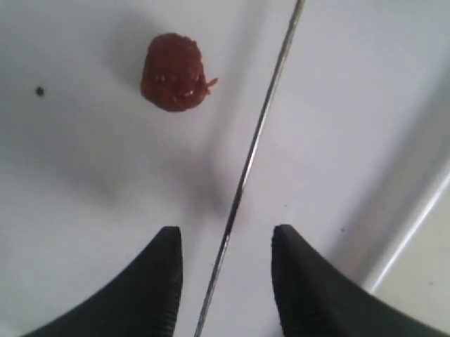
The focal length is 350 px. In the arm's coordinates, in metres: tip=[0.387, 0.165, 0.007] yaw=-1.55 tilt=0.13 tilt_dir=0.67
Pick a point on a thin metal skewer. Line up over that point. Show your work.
Thin metal skewer: at (219, 263)
Where the gripper would land: (230, 228)
Gap right in the picture ≈ -0.004 m
Gap up in the picture ≈ -0.015 m
Picture right, in the arm's axes = (cos(yaw), sin(yaw)) = (cos(-1.55), sin(-1.55)) = (0.021, -1.000)
Picture up, in the arm's axes = (-sin(yaw), cos(yaw)) = (1.000, 0.021)
Move = gap right × picture right + gap up × picture up = -0.004 × (0.021, -1.000) + (-0.015) × (1.000, 0.021) = (-0.015, 0.004) m
Target = tip + move = (0.387, 0.165) + (-0.015, 0.004) = (0.372, 0.169) m
Length of the move = √((-0.015)² + 0.004²) = 0.016 m
Already lined up (within 0.02 m)? 0.016 < 0.02, so yes
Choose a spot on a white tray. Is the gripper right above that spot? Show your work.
White tray: at (102, 168)
Where the gripper would land: (230, 228)
Gap right in the picture ≈ -0.052 m
Gap up in the picture ≈ 0.022 m
Picture right, in the arm's axes = (cos(yaw), sin(yaw)) = (cos(-1.55), sin(-1.55)) = (0.021, -1.000)
Picture up, in the arm's axes = (-sin(yaw), cos(yaw)) = (1.000, 0.021)
Move = gap right × picture right + gap up × picture up = -0.052 × (0.021, -1.000) + 0.022 × (1.000, 0.021) = (0.021, 0.052) m
Target = tip + move = (0.387, 0.165) + (0.021, 0.052) = (0.408, 0.217) m
Length of the move = √(0.021² + 0.052²) = 0.056 m
Lined up (within 0.02 m)? 0.056 ≥ 0.02, so no
